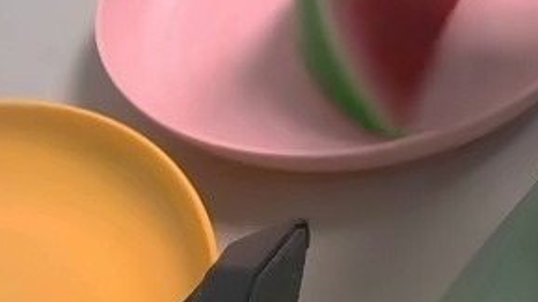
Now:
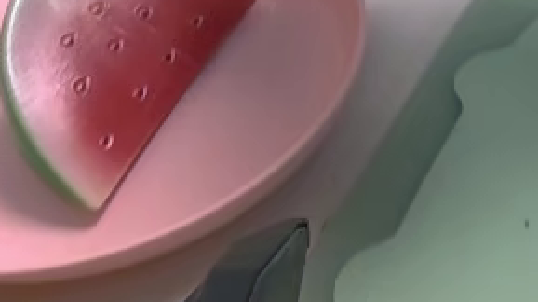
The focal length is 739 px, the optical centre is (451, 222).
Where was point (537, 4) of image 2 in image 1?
out of view
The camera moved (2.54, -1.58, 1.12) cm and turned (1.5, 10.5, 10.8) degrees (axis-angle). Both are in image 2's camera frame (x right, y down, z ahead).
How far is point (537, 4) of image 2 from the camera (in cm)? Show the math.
In image 1: out of view, so can't triangulate
Depth by eye ≈ 32.1 cm
